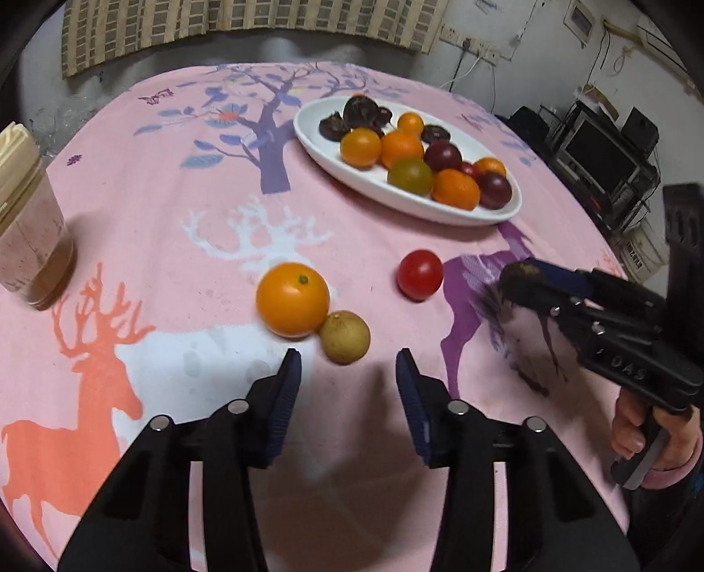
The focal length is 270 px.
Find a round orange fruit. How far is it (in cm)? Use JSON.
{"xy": [291, 292], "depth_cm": 11.8}
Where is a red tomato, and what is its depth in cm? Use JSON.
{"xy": [419, 279], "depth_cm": 15.8}
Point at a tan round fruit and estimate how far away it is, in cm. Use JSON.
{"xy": [346, 336], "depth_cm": 12.6}
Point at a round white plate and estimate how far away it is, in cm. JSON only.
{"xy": [370, 183], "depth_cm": 17.7}
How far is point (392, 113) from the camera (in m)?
0.316
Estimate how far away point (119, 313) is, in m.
0.118
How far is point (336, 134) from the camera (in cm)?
25.1
